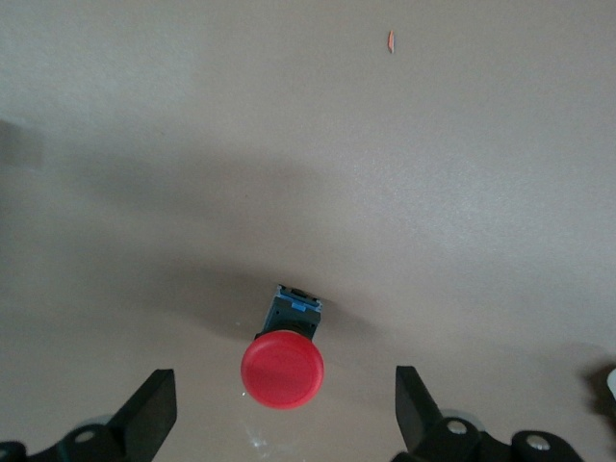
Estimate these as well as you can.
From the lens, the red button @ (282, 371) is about 0.170 meters away.
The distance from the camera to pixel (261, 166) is 0.230 meters.
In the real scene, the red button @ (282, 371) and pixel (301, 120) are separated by 0.143 meters, point to point.
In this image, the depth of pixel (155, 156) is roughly 0.228 meters.
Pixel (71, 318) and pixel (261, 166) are 0.161 meters apart.
